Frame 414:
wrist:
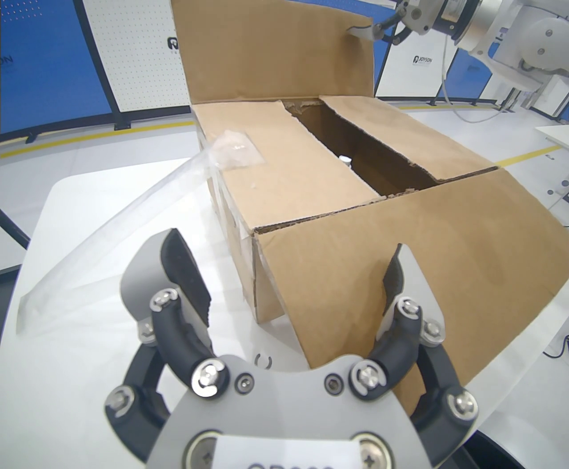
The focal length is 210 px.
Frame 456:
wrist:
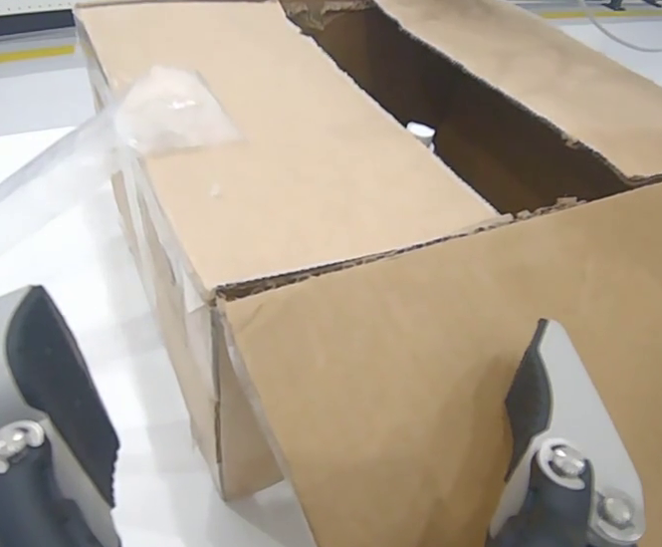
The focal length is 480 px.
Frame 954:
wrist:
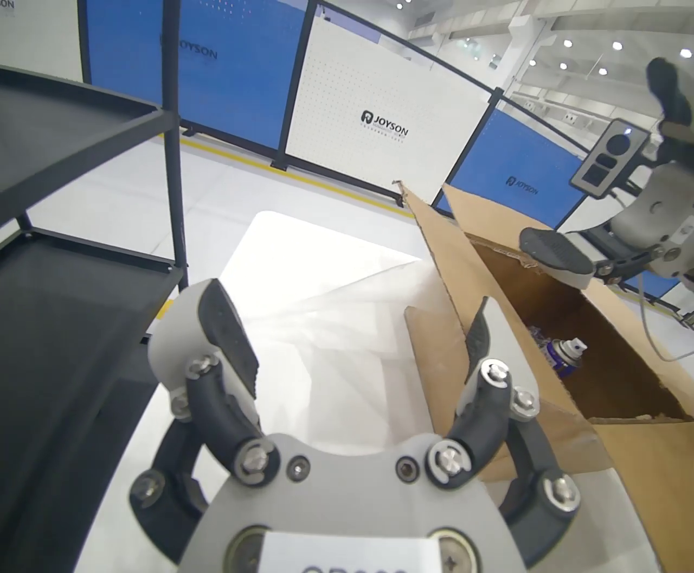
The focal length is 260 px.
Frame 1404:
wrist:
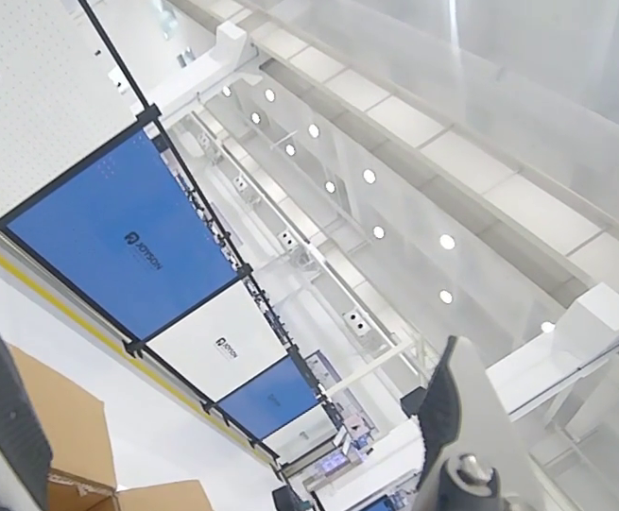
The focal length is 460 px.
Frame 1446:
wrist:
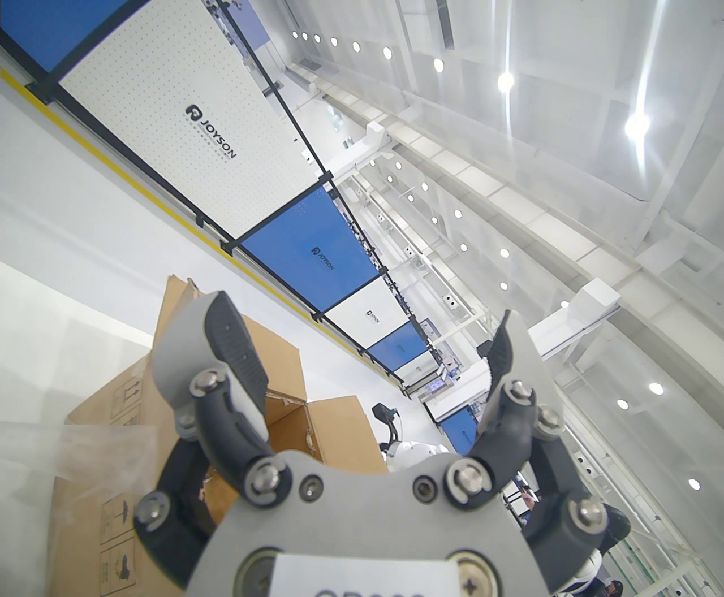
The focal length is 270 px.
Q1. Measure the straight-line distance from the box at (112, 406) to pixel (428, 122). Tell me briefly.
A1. Looks like 8.482 m.

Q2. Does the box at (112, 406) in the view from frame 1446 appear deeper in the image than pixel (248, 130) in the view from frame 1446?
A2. no

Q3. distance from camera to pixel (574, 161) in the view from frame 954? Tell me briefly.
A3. The camera is 2.320 m from pixel (574, 161) in the view from frame 954.

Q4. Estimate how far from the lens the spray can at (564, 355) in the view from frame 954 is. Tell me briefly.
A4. Close to 0.318 m.

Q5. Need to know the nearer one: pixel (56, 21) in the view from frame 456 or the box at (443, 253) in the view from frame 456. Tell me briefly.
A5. It looks like the box at (443, 253) in the view from frame 456 is nearer.

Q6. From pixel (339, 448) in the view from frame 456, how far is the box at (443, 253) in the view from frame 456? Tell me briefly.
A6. Estimated: 0.066 m.

